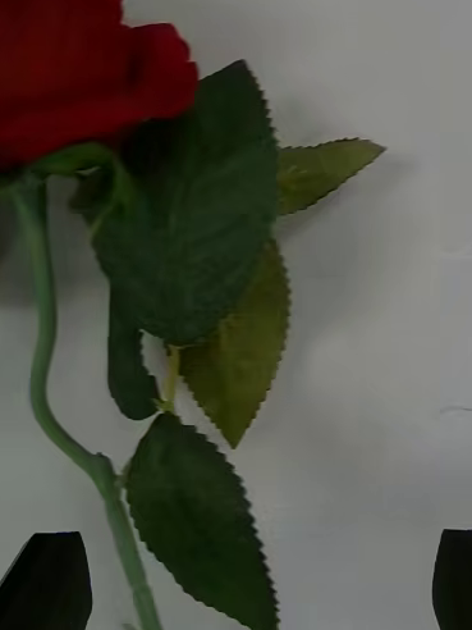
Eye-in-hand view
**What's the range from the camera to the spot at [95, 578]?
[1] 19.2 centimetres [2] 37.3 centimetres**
1

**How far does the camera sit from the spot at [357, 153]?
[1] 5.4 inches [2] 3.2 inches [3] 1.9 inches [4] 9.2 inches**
1

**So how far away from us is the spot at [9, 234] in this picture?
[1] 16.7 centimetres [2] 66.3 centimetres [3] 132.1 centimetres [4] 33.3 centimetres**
1

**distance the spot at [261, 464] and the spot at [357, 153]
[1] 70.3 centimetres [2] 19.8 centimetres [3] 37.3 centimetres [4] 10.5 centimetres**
4

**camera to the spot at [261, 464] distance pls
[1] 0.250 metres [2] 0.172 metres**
2

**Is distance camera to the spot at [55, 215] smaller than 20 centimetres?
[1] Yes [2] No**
1

